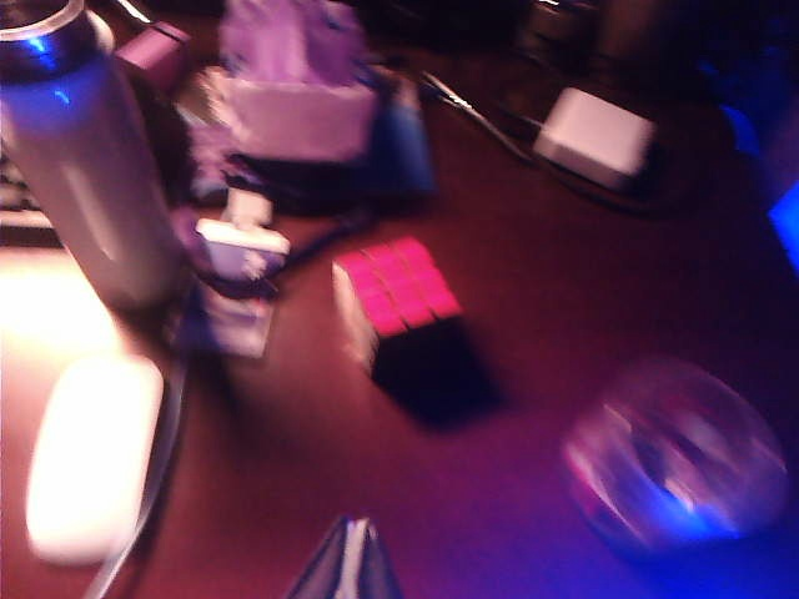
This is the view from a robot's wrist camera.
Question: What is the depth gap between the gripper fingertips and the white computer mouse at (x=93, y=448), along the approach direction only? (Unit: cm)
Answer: 17.2 cm

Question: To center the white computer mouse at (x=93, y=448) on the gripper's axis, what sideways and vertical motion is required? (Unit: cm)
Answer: 17.0 cm left, then 14.7 cm down

